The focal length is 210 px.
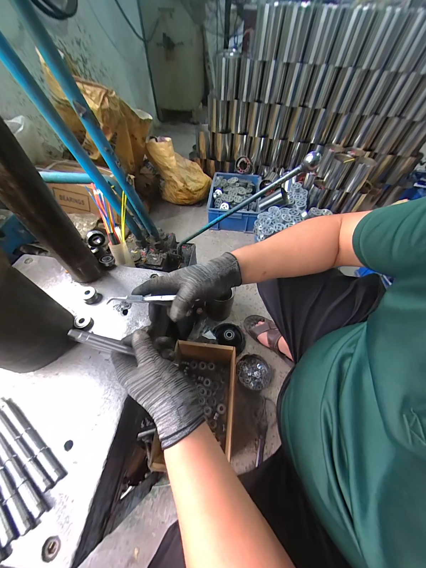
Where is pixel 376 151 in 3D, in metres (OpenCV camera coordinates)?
(0.964, -0.779, 1.210)

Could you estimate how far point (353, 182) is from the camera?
3.487 feet

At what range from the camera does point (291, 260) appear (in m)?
0.370

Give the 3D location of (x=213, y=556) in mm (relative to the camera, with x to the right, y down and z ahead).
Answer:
(1, 255, 192)

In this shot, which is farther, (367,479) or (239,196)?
(239,196)

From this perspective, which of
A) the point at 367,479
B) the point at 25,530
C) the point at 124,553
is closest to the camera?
the point at 367,479

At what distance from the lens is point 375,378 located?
255mm

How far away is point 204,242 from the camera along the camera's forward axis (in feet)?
3.954

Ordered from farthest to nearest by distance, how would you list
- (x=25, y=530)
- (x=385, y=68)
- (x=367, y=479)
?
(x=385, y=68)
(x=25, y=530)
(x=367, y=479)

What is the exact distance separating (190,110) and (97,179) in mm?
2377

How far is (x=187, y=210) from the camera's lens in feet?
4.500

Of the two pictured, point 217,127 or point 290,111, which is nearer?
point 290,111

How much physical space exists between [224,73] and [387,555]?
1.697 metres

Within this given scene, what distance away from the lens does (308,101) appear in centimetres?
122.9

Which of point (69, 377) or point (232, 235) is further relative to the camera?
point (232, 235)

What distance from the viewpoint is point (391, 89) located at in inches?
40.90

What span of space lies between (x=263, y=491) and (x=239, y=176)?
4.668 feet

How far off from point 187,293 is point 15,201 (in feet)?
0.940

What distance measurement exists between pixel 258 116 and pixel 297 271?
1.329 meters

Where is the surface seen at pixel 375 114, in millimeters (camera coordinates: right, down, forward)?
(886, -927, 1122)

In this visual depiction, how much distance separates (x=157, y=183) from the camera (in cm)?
136.6

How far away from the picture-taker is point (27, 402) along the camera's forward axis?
13.57 inches

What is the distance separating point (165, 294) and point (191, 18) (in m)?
2.493
